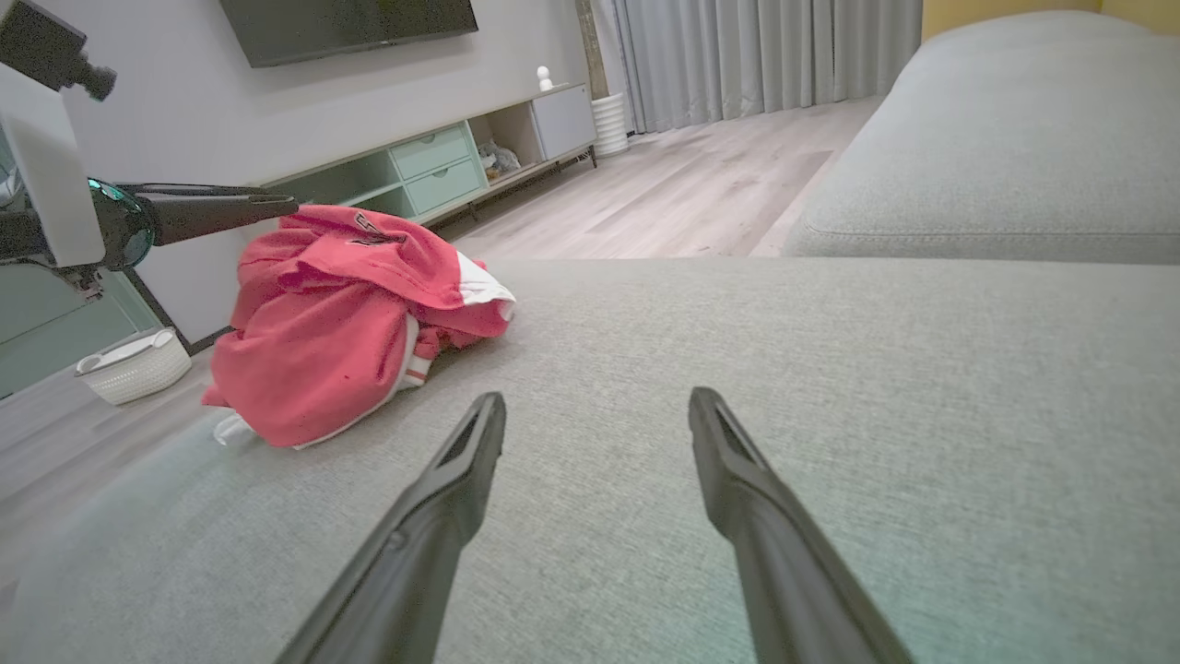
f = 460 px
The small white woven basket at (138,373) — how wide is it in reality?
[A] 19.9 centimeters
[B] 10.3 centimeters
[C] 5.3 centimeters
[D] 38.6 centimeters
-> A
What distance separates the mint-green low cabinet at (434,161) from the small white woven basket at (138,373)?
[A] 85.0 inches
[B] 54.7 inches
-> B
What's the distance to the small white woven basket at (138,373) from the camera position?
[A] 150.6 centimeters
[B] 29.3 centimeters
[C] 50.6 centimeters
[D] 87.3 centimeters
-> A
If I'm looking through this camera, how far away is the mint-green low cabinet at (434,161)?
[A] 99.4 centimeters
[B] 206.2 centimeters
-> B
